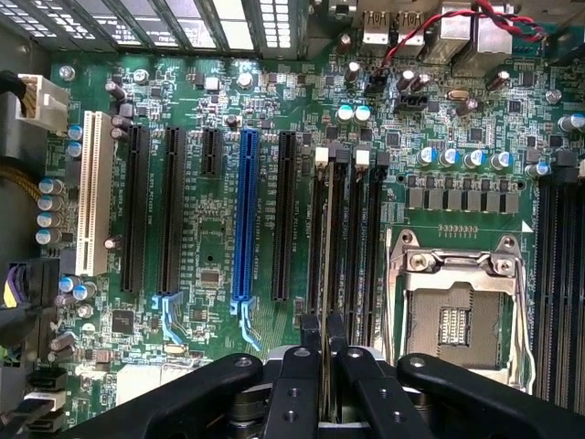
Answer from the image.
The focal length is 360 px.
Query: Give me the direct distance from the green motherboard at (206, 265) to pixel (191, 316).
(A) 3.4 inches
(B) 2.0 inches
(C) 1.2 inches
(D) 0.7 inches
Result: C
Query: Give me the direct distance from the silver processor socket at (457, 310) to pixel (254, 231).
(A) 4.6 inches
(B) 3.0 inches
(C) 7.3 inches
Result: A
Query: Give me the direct distance from pixel (473, 128) to pixel (97, 155).
(A) 12.3 inches
(B) 19.0 inches
(C) 5.1 inches
(D) 7.9 inches
Result: D
Query: Give me the direct distance from pixel (484, 358) to pixel (313, 234).
(A) 4.5 inches
(B) 2.4 inches
Result: A
Query: How far away does the silver processor socket at (457, 310) sit from the point where this was shot?
(A) 7.6 inches
(B) 14.4 inches
Result: A
Query: Say the depth of the green motherboard at (206, 265).
(A) 13.3 inches
(B) 7.8 inches
Result: B
